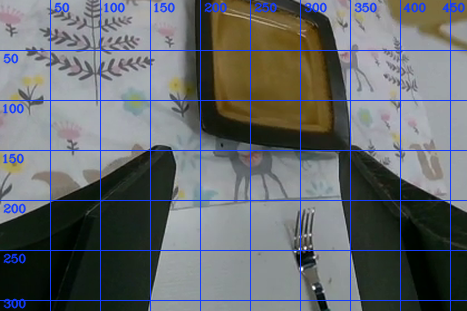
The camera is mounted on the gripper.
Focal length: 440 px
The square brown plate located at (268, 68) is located 14.4 inches from the end effector's fingertips.
